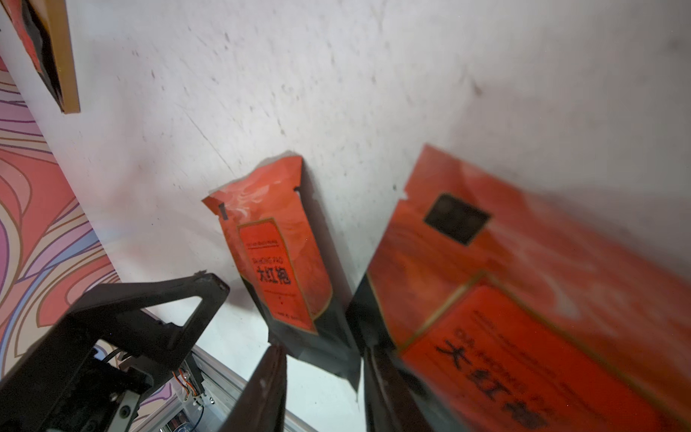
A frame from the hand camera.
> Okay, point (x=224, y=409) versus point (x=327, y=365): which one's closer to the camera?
point (x=327, y=365)
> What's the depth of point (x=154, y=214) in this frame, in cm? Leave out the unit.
21.2
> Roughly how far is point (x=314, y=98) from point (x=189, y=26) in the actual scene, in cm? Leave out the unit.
6.7
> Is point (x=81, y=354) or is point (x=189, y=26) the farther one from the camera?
point (x=81, y=354)
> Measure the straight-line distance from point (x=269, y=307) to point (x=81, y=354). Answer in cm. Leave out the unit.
10.1
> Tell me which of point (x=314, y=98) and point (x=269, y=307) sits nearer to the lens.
point (x=314, y=98)
